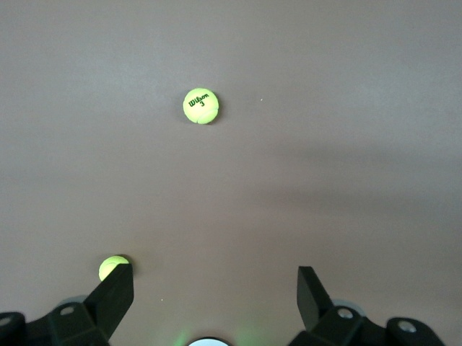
1. Does a 3 centimeters opening suffice to grasp the ball near 201,101 across its width? Return a boolean.
False
